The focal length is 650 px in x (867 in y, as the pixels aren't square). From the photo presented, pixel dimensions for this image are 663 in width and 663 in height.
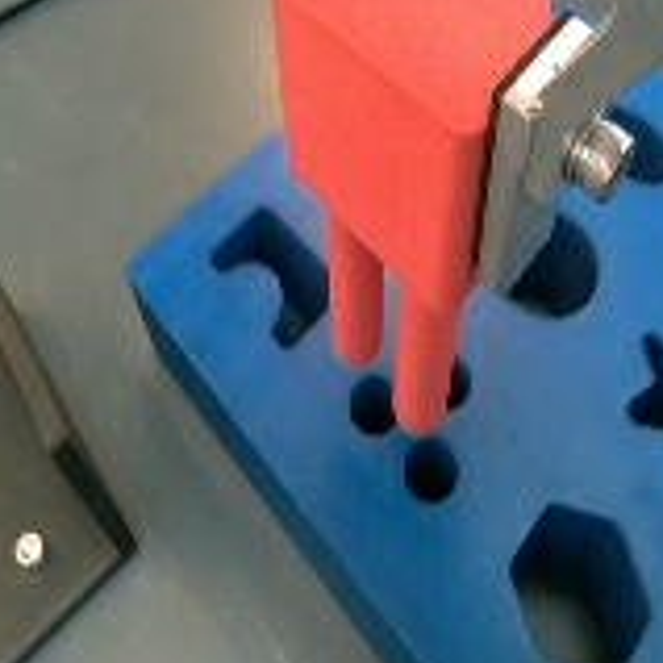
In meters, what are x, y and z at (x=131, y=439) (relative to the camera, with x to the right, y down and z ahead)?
(-0.086, 0.035, 0.289)

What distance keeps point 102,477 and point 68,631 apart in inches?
1.74

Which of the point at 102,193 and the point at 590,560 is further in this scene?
the point at 102,193

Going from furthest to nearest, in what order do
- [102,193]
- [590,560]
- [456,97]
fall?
[102,193] → [590,560] → [456,97]

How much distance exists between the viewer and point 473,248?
13.0 cm

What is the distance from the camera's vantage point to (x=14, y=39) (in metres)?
0.415

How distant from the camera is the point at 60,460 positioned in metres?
0.210

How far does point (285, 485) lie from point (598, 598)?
0.118 metres

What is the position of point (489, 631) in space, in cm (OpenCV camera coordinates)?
(4.8, 6.8, 19.7)

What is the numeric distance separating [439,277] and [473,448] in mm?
100

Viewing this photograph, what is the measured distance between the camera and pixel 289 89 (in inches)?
5.51

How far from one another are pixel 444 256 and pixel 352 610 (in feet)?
0.454

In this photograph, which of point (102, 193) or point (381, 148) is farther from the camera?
point (102, 193)

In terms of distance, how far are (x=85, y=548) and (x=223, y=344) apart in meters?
0.084

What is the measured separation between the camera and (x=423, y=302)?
14.1 centimetres

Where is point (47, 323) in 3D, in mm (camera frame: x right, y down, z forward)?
(-135, -3, 319)

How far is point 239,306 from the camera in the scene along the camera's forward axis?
254 mm

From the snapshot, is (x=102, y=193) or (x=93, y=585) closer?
(x=93, y=585)

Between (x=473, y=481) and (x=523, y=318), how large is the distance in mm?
54

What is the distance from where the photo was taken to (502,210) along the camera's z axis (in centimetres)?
11.9

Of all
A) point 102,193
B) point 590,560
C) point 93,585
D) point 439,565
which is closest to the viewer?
point 439,565

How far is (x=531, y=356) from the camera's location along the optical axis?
0.235 metres

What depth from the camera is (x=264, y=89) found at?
14.90 inches
